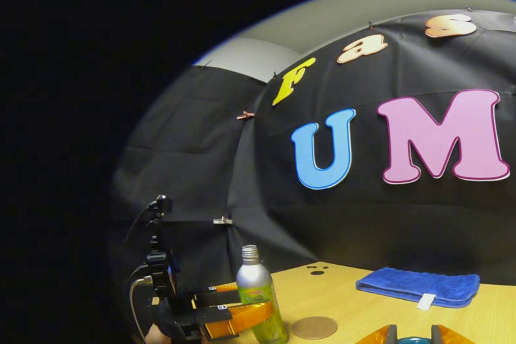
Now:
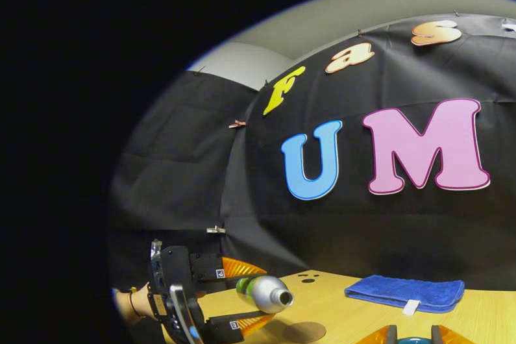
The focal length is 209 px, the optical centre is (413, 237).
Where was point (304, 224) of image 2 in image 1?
[315, 215]
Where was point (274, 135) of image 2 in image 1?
[284, 125]
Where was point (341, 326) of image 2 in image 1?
[353, 320]
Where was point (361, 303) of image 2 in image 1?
[374, 296]
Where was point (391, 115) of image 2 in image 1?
[407, 103]
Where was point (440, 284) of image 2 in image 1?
[455, 278]
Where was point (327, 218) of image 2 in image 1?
[339, 208]
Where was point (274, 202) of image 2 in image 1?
[283, 192]
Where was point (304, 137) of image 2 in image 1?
[315, 126]
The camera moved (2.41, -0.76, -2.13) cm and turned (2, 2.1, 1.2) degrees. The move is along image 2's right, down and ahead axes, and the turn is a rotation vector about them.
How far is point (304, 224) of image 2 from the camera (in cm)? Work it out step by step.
Same point in image 1: (315, 215)
Lens distortion: too large to triangulate
Estimated depth ≈ 83.8 cm
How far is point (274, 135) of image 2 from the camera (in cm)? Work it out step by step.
Same point in image 1: (284, 125)
Lens distortion: too large to triangulate
Estimated depth ≈ 81.8 cm
